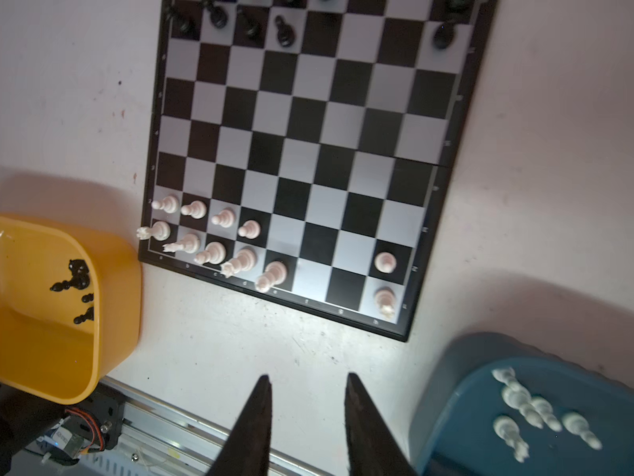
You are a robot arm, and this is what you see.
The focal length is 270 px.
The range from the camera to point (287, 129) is 23 centimeters.
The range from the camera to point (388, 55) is 21 centimeters.
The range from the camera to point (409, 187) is 22 centimeters.
